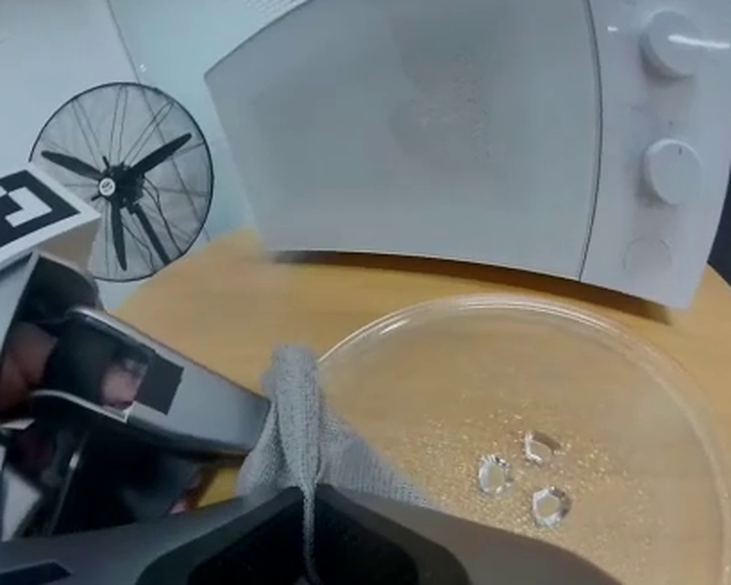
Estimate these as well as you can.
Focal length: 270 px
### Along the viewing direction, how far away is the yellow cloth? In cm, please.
I can't answer that: there isn't a yellow cloth in the photo.

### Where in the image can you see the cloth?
(294, 415)

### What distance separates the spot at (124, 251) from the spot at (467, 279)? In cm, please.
121.3cm

